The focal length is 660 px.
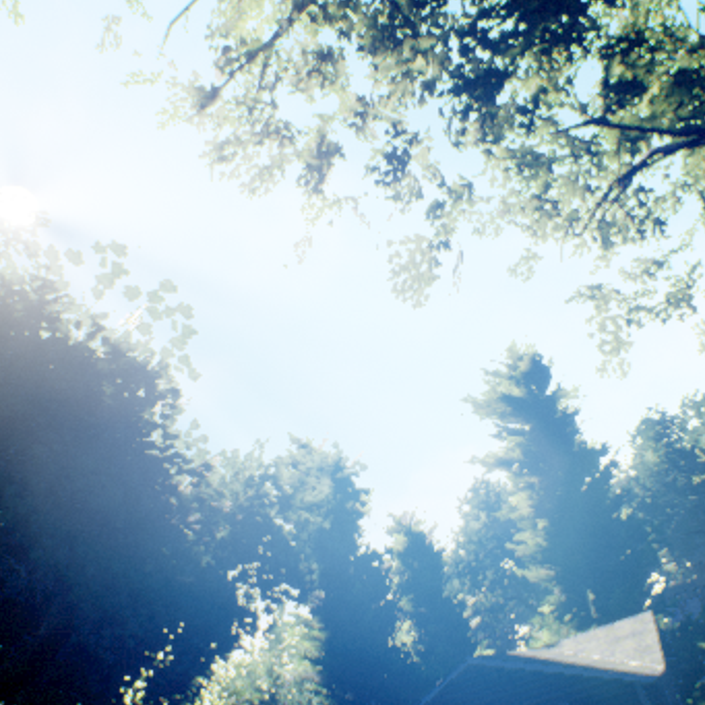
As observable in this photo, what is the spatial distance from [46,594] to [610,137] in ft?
100

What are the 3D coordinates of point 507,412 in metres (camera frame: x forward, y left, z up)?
(42.04, -10.12, -4.09)

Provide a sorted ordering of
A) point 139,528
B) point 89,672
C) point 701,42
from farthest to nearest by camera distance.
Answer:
point 89,672 > point 139,528 > point 701,42

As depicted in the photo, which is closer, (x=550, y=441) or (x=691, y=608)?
(x=550, y=441)

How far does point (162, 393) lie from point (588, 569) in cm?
2599

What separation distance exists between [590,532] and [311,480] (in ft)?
54.7

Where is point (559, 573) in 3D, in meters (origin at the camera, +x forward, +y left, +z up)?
(37.04, -12.20, -13.15)

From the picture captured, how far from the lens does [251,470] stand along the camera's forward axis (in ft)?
103

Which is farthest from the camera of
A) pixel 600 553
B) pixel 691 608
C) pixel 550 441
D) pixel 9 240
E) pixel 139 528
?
pixel 691 608

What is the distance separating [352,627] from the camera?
30363 millimetres

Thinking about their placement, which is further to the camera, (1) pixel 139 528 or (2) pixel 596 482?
(2) pixel 596 482

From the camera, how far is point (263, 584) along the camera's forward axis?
3030 cm

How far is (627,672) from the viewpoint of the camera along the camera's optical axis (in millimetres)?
19307

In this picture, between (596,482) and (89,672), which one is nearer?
(89,672)

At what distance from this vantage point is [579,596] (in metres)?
37.0

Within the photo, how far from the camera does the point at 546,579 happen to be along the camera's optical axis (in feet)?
123

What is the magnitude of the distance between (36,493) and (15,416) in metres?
4.99

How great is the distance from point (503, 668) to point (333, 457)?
13111 mm

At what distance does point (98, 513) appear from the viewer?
76.8 feet

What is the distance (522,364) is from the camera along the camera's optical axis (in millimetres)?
41797

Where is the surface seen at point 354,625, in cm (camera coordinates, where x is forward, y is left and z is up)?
(3112, -14, -1344)

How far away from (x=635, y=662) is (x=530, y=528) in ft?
48.4

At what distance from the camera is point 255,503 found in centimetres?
3249
